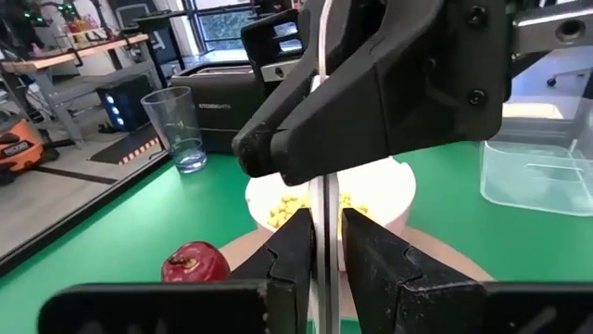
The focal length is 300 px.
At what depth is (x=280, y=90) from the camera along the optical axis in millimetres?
92

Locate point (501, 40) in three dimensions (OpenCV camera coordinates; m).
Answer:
(0.060, -0.038, 0.088)

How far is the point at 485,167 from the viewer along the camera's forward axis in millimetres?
389

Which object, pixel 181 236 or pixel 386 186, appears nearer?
pixel 386 186

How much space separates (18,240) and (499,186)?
255.3cm

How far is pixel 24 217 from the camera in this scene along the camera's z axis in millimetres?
2094

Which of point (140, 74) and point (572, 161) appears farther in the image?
point (140, 74)

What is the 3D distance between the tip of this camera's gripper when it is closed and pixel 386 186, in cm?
27.5

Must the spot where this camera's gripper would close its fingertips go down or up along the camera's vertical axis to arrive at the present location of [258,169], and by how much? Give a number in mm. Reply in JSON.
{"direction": "up", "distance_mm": 19}

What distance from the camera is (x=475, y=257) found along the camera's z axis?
0.335m

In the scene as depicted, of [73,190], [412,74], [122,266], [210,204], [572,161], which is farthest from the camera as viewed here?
[73,190]

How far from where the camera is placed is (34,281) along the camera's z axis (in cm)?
39.7

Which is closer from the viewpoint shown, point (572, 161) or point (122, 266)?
point (572, 161)

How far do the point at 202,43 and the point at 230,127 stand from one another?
5.114 meters

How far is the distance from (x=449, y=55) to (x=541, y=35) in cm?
2.7

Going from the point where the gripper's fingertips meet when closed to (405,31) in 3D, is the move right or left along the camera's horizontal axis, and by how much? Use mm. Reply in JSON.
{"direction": "right", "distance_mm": 21}

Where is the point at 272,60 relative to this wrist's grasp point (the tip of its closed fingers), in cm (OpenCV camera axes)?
(-2.6, -8.5, 7.0)

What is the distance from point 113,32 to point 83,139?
1257 millimetres

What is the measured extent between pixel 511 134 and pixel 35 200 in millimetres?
2984

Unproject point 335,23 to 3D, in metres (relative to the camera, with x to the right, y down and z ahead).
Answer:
(0.013, -0.051, 0.103)

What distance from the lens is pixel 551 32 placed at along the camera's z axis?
0.090 meters

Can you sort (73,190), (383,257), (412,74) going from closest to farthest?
(383,257) → (412,74) → (73,190)

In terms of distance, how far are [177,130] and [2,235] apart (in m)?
2.280

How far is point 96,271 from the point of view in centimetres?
39.8

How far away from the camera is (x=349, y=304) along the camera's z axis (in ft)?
1.003

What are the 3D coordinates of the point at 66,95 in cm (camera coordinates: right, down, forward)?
(-231.2, -74.3, 294.2)

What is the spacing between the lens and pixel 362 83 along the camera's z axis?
0.264ft
